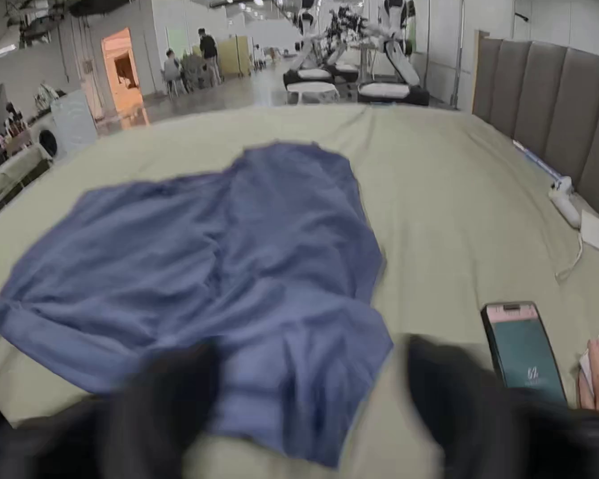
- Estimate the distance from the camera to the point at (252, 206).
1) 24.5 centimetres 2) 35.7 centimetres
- 2) 35.7 centimetres
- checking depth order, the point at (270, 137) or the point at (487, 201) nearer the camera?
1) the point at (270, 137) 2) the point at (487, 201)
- 2) the point at (487, 201)
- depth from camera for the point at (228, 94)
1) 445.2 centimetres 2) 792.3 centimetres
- 1) 445.2 centimetres
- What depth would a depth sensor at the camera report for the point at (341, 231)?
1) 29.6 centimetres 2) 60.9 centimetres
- 1) 29.6 centimetres
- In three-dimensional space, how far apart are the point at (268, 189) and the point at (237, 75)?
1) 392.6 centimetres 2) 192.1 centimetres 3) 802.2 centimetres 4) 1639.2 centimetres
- 3) 802.2 centimetres
